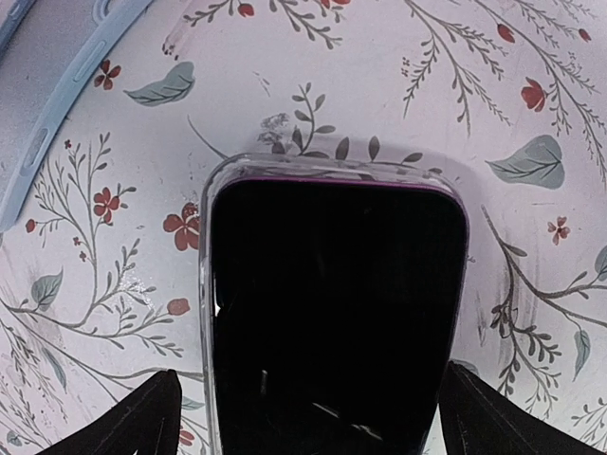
**From this vantage point, how far off is the surface at (341,182)? In millimeters, please. Digits only.**
82

**How far is the surface at (341,182) away from the surface at (342,100)? In millimeters, please. Digits only.**
30

**Does the surface at (540,282) sit beyond the 230 millimetres mark from the camera?**
Nope

**Guess how far the surface at (69,207) is from the lens. In millimeters, please. Digits only.**
105

**Need depth of the surface at (342,100) from the camera. In millimeters, please. Digits only.**
94

